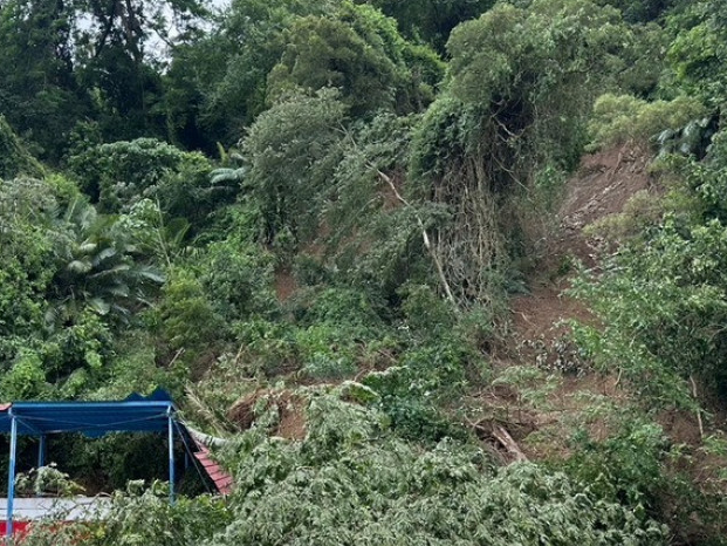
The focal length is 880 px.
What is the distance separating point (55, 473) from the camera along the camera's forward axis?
12006 millimetres

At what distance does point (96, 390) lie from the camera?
18.0 m

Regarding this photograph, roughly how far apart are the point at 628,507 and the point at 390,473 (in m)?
3.54

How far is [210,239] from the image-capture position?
25408 millimetres

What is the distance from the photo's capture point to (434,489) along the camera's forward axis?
10.7 meters

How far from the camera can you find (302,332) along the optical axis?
1927cm

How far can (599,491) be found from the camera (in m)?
11.8

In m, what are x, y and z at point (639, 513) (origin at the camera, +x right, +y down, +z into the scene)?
(3.59, 3.18, 11.99)

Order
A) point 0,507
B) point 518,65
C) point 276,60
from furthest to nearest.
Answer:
point 276,60 > point 518,65 > point 0,507

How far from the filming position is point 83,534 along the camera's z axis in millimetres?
10064

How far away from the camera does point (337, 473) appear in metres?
10.2

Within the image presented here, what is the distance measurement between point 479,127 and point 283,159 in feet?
15.9

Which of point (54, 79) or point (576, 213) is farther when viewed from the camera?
point (54, 79)

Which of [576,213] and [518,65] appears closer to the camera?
[518,65]

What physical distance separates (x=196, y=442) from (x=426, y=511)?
21.5 ft

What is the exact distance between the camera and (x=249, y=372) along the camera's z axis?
60.8 feet

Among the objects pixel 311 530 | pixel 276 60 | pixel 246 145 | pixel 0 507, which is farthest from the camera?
pixel 276 60

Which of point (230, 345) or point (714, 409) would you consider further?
point (230, 345)

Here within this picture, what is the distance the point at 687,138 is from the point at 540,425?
8.75 m

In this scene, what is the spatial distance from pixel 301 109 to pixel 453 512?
13.3 metres

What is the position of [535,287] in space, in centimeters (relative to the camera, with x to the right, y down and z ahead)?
(395, 37, 2125)

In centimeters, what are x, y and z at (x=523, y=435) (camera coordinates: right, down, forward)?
(265, 274, 1512)

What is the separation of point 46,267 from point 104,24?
50.1ft
